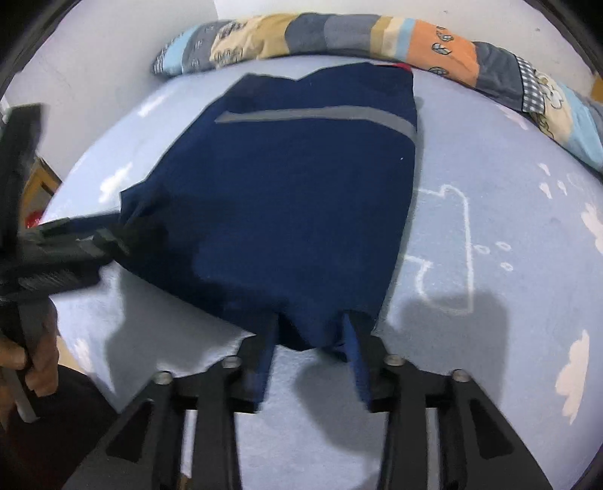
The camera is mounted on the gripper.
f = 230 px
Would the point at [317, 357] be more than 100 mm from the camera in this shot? yes
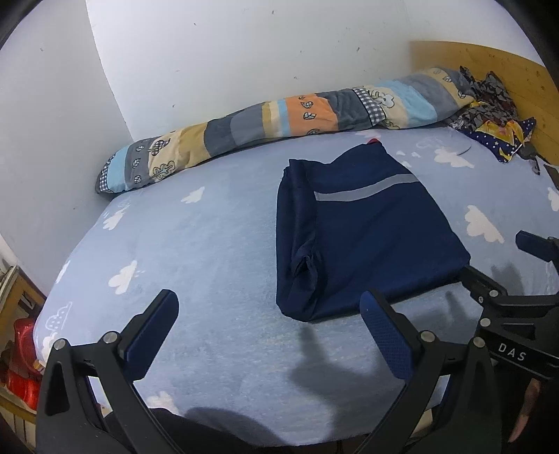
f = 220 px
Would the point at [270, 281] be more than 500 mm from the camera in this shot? no
